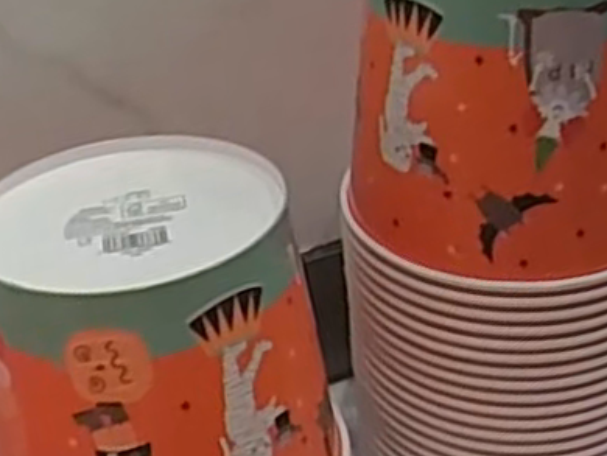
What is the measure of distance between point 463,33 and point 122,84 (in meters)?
0.185

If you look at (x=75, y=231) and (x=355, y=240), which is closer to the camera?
(x=75, y=231)

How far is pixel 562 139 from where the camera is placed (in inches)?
17.17

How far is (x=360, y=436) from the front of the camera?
24.15 inches

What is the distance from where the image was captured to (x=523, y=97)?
0.426 m

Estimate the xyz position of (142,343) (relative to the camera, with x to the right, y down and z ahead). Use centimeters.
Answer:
(-5.8, 4.1, 38.2)

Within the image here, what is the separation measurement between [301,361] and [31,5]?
8.54 inches

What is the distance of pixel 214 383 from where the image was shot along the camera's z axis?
0.396 m

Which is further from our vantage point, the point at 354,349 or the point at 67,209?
the point at 354,349

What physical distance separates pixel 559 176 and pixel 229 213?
138 millimetres

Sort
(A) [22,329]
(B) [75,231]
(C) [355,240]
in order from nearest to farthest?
(A) [22,329], (B) [75,231], (C) [355,240]

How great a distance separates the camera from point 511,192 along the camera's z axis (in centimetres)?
44.5

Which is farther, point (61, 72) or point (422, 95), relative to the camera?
point (61, 72)

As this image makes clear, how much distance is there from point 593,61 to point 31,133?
275mm

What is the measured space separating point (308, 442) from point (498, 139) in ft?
0.484

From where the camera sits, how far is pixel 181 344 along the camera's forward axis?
385 millimetres

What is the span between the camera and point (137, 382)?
38.6 centimetres

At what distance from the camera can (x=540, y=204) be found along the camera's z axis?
1.468 feet

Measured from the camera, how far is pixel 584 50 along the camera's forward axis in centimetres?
42.0

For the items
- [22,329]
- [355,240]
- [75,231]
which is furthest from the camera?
[355,240]

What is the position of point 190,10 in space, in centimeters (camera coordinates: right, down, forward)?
(-5.8, -11.3, 54.6)

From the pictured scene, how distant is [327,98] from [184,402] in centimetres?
24.4

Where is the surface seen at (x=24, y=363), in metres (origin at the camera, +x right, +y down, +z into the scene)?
(-0.104, 0.050, 0.394)
